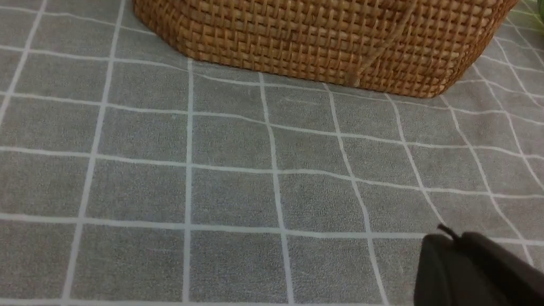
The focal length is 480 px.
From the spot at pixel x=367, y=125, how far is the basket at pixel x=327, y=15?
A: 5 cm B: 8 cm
B: 8 cm
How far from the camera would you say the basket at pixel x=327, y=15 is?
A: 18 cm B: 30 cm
B: 30 cm
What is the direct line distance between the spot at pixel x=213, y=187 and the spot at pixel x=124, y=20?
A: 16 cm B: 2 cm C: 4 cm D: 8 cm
A: 16 cm
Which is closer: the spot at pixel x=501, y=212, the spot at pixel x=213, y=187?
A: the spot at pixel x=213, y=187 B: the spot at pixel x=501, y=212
A: the spot at pixel x=213, y=187
